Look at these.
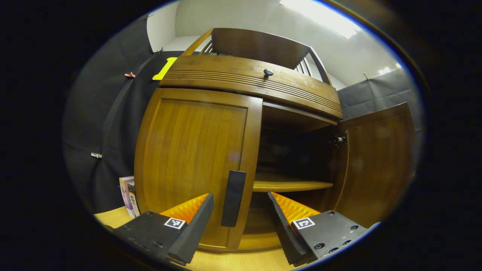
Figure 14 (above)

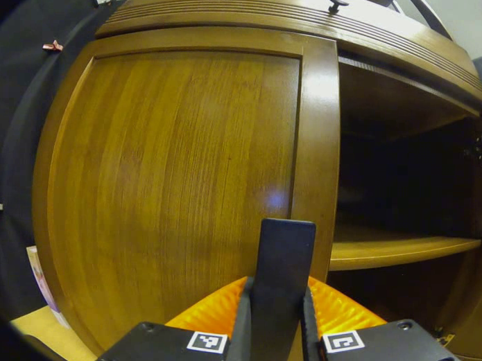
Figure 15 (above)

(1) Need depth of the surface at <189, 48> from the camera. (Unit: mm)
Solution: 185
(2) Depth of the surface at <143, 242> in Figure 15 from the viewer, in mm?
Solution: 179
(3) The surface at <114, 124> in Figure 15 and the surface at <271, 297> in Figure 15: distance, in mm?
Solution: 211
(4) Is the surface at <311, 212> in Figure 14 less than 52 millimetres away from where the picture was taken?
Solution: No.
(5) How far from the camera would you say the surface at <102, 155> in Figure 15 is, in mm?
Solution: 186
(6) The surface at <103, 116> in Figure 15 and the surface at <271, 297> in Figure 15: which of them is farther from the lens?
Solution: surface at <103, 116> in Figure 15
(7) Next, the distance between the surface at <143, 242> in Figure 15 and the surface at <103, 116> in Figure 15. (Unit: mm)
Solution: 144
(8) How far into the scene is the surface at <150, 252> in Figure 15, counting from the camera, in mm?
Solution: 177
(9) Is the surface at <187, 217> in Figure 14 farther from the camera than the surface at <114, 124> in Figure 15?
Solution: No.
